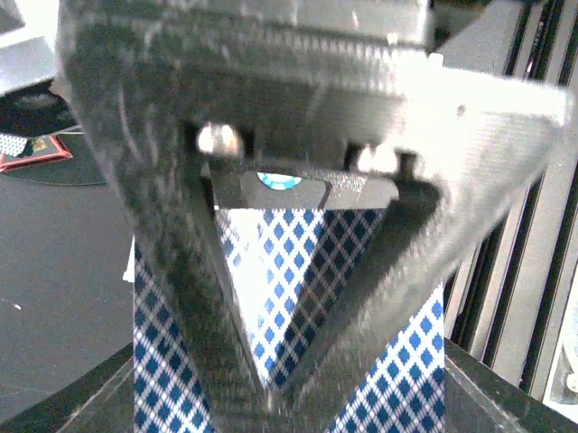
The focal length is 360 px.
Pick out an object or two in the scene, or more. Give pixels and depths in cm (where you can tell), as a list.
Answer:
- teal chip (278, 179)
- red triangle marker (36, 153): 29.2 cm

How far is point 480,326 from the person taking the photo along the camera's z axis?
0.263 m

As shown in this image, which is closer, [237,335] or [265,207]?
[237,335]

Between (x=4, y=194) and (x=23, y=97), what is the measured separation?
0.871 ft

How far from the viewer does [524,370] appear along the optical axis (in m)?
0.259

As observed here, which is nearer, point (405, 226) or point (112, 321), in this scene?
point (405, 226)

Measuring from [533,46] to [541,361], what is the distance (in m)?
0.251

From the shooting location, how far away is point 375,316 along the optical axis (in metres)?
0.061

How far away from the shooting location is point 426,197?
2.17 inches

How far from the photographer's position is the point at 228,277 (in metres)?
0.064

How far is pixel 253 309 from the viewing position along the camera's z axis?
7.4cm

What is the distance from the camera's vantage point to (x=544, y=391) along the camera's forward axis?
0.253 m

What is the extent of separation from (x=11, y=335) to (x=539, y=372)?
0.409m

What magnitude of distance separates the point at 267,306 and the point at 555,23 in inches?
14.12

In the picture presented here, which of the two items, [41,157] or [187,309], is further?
[41,157]

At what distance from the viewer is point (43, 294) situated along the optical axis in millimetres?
285

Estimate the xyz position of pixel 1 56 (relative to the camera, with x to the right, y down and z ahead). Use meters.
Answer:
(-0.067, -0.038, 0.081)

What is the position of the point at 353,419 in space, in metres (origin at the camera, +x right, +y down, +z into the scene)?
(0.013, 0.042, 0.075)
